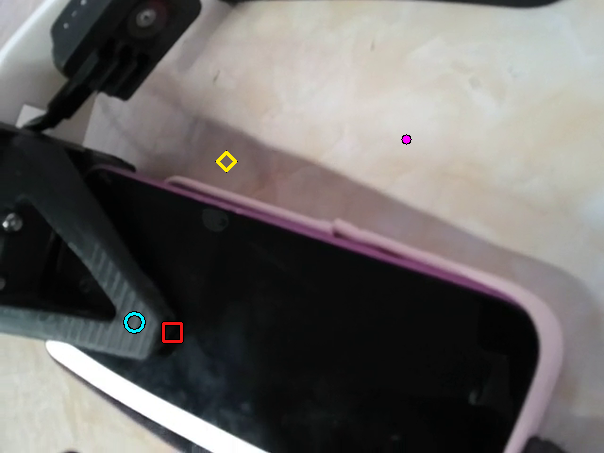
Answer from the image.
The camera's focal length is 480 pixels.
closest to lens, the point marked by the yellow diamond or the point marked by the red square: the point marked by the red square
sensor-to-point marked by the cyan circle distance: 0.127 meters
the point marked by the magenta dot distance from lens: 0.128 meters
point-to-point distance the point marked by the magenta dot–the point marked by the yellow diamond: 0.073 meters
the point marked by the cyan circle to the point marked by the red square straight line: 0.011 meters
